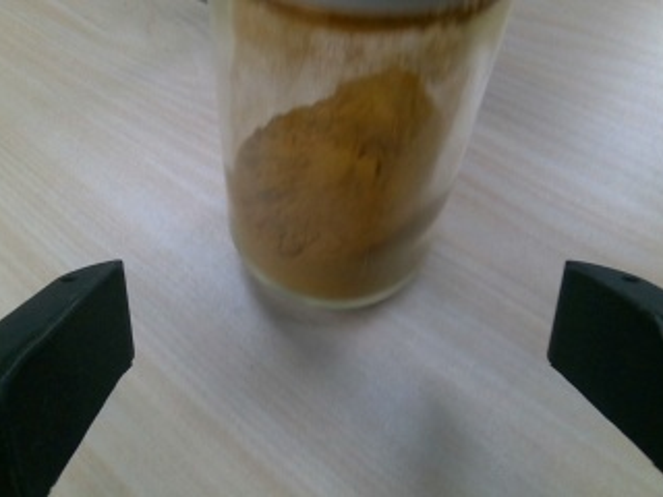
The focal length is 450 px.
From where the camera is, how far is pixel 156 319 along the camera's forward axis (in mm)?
150

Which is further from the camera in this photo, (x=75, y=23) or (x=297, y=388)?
(x=75, y=23)

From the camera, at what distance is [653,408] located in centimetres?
7.2

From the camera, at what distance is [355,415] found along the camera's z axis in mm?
139

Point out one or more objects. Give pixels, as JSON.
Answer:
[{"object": "jar", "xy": [340, 177]}]

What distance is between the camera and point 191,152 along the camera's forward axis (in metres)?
0.185

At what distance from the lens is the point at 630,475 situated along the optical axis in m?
0.135

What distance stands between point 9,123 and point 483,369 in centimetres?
21.7

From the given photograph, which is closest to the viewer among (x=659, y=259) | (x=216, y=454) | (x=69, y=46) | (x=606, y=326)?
(x=606, y=326)

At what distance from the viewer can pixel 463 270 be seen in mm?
164

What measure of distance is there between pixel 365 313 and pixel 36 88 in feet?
0.601

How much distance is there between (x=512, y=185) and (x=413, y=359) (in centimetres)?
8.3

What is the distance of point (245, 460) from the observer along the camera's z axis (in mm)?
131

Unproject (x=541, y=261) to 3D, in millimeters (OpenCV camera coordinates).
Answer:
(75, 5, 167)

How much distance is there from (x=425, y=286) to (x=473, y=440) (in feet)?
0.166

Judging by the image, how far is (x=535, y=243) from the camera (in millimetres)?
171

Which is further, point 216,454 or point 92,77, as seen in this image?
point 92,77

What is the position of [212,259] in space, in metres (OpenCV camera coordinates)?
(-0.044, 0.004, 0.162)
